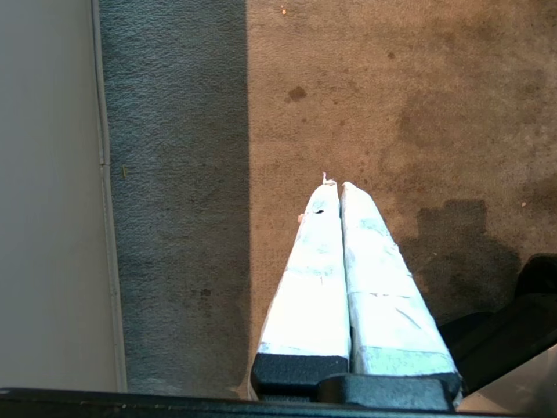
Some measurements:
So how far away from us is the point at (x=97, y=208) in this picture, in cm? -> 39.4 centimetres
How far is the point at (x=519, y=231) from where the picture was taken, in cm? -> 53.6 centimetres
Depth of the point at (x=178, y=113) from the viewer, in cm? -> 55.9 centimetres
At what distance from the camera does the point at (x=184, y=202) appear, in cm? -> 58.1 centimetres
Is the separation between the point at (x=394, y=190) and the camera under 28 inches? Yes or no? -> yes
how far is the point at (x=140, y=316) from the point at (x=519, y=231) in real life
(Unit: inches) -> 23.8 inches
